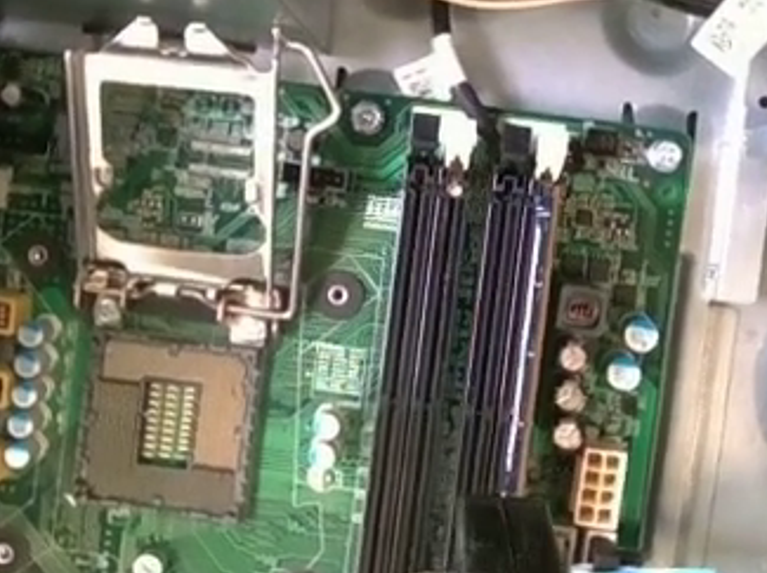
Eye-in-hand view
<question>Should someone behind the camera, looking the same way, grab the motherboard at column 95, row 350 with their right or left hand to avoid reaching across their body?</question>
<answer>Left.</answer>
<question>Of right or left, which half of the picture lacks the chip socket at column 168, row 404?</question>
<answer>Right.</answer>
<question>If this photo were mirrored left to right, would the chip socket end up on the left half?</question>
<answer>No.</answer>
